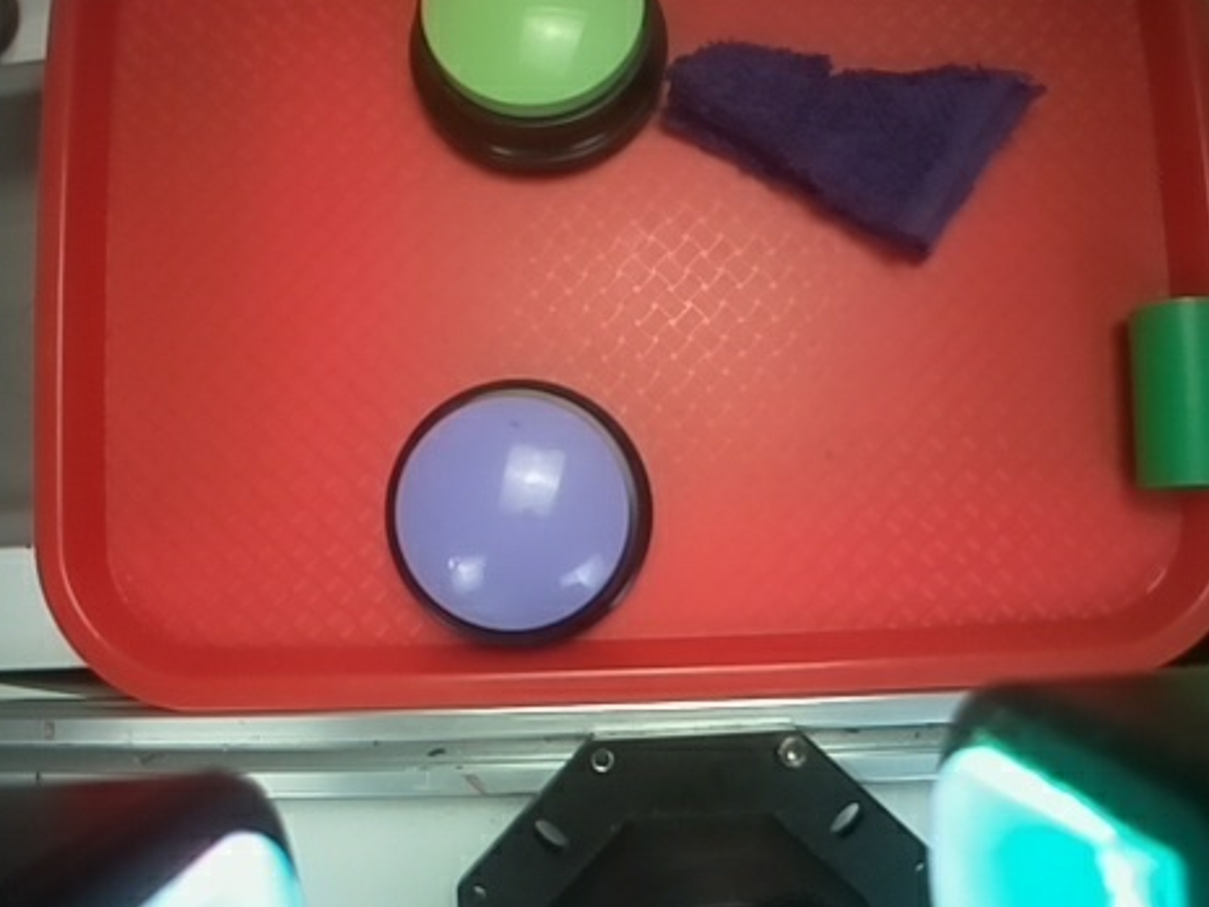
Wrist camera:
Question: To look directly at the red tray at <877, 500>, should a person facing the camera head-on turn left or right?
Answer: left

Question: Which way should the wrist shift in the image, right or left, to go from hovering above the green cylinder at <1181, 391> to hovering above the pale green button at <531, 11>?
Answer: left

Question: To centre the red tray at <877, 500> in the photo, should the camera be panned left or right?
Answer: right

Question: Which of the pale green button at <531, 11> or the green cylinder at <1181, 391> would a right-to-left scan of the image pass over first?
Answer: the green cylinder

